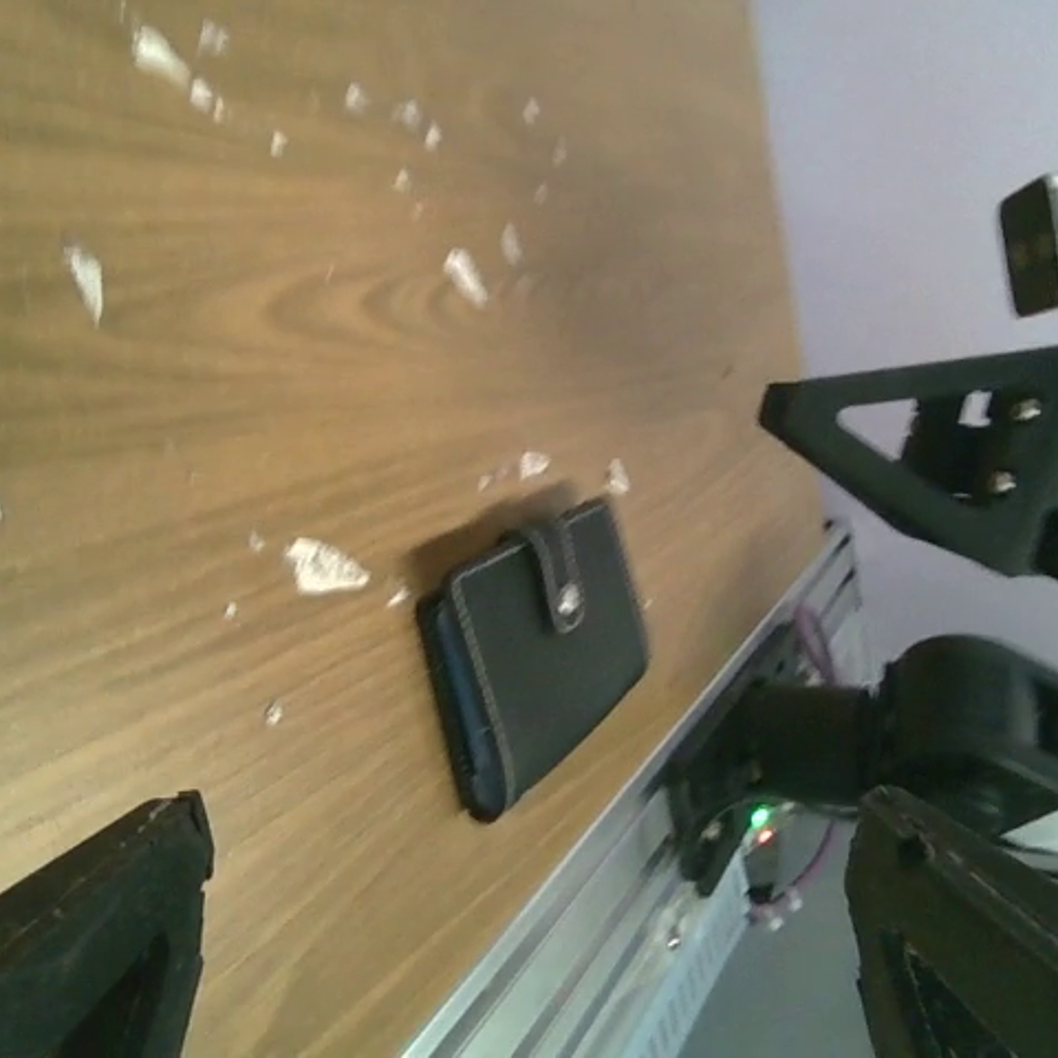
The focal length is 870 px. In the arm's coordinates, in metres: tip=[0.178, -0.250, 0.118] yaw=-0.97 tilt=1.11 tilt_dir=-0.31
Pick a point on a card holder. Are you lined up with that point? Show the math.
Card holder: pixel (534, 640)
Going straight down, the gripper lands at: (3, 778)
Gap right in the picture ~ 0.153 m
Gap up in the picture ~ 0.026 m
Picture right, in the arm's axes = (cos(yaw), sin(yaw)) = (cos(-0.97), sin(-0.97)) = (0.565, -0.825)
Picture up, in the arm's axes = (-sin(yaw), cos(yaw)) = (0.825, 0.565)
Move = gap right * picture right + gap up * picture up = 0.153 * (0.565, -0.825) + 0.026 * (0.825, 0.565) = (0.108, -0.112) m
Goal = tip + move = (0.178, -0.250) + (0.108, -0.112) = (0.286, -0.362) m
Length of the move = sqrt(0.108**2 + (-0.112)**2) = 0.156 m
Lined up (within 0.02 m)? 0.156 >= 0.02, so no
